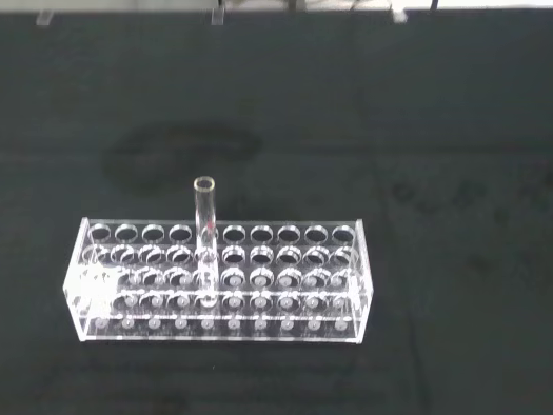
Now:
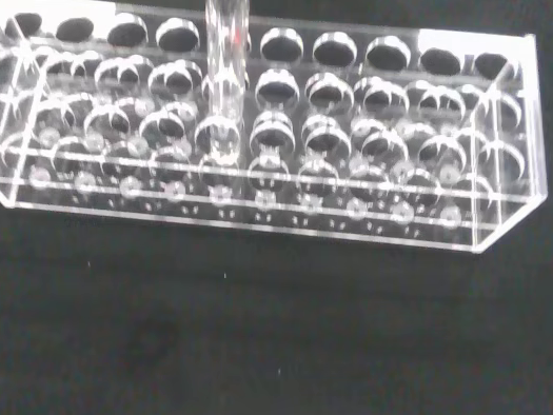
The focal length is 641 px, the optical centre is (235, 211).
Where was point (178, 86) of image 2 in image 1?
[181, 260]
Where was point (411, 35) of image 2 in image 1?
[299, 224]
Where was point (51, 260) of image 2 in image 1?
[108, 367]
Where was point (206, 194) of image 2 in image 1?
[199, 320]
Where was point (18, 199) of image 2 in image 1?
[88, 332]
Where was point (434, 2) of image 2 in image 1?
[322, 215]
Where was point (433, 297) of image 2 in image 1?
[336, 369]
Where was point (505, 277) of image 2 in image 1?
[377, 356]
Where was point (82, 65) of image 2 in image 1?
[126, 256]
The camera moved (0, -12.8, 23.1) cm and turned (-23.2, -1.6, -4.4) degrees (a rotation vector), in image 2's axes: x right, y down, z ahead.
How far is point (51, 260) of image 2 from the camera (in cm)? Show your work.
In image 1: (108, 367)
Lens distortion: small
Corrected for the turn = (108, 367) rotated by (23.2, 1.6, 4.4) degrees = (127, 94)
Parallax in y = 94 − 260 = -166 px
Pixels from centre = 94 − 211 = -117 px
Depth = (focal length × move down − pixels from centre × move ahead) / parallax = (641 × (-12.8) − (-117) × 23.1) / (-166) = (-8204.8 − (-2702.7)) / (-166) = -5502.1 / (-166) = 33.1 cm
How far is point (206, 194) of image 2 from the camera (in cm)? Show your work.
In image 1: (199, 320)
Lens distortion: small
Corrected for the turn = (199, 320) rotated by (23.2, 1.6, 4.4) degrees = (219, 54)
Parallax in y = 54 − 194 = -140 px
Pixels from centre = 54 − 211 = -157 px
Depth = (focal length × move down − pixels from centre × move ahead) / parallax = (641 × (-12.8) − (-157) × 23.1) / (-140) = (-8204.8 − (-3626.7)) / (-140) = -4578.1 / (-140) = 32.7 cm
